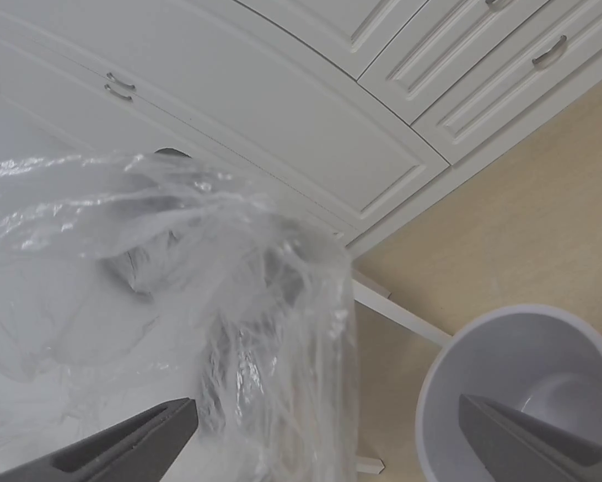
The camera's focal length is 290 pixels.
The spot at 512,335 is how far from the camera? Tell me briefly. 27.4 cm, roughly.
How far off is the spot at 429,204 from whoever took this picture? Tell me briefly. Roughly 89.0 cm.
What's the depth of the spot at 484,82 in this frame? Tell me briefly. Looks like 56.9 cm.
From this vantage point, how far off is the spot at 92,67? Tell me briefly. Roughly 72.9 cm from the viewpoint.
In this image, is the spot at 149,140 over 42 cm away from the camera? Yes
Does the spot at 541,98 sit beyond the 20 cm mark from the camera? Yes
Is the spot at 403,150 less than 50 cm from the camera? No
